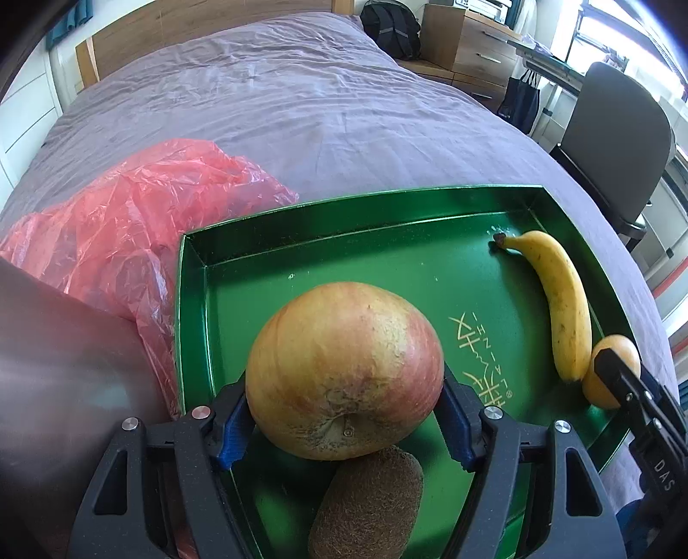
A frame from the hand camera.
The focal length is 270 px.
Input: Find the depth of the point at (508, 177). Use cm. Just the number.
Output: 22.5
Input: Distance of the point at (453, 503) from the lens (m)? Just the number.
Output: 0.096
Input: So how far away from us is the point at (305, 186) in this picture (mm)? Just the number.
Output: 194
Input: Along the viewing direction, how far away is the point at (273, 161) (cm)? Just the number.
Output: 21.2
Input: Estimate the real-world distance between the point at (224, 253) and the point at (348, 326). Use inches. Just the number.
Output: 4.8
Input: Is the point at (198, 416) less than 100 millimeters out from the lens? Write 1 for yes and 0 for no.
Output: 1
